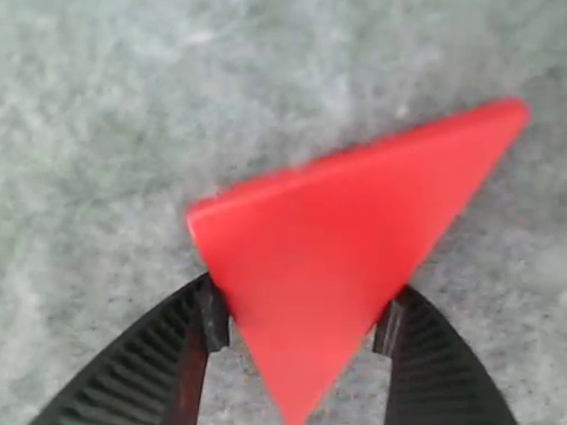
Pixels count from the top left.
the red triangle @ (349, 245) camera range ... 11.6cm
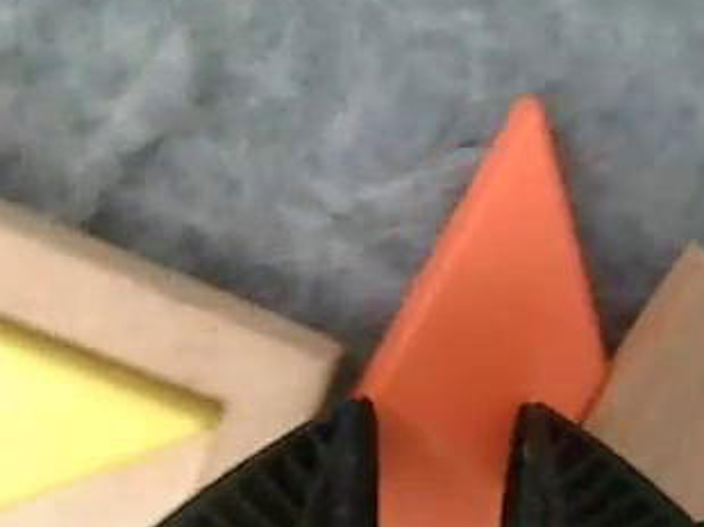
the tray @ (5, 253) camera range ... 11.8cm
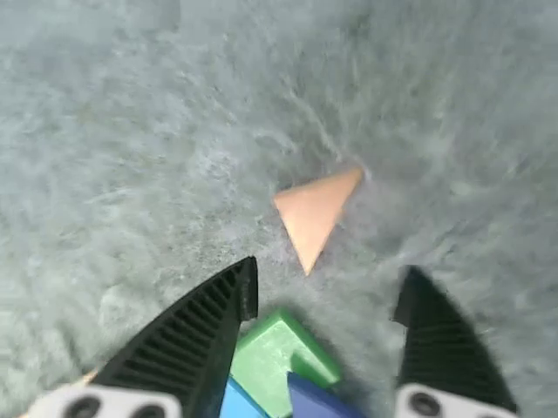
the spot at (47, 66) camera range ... 17.5cm
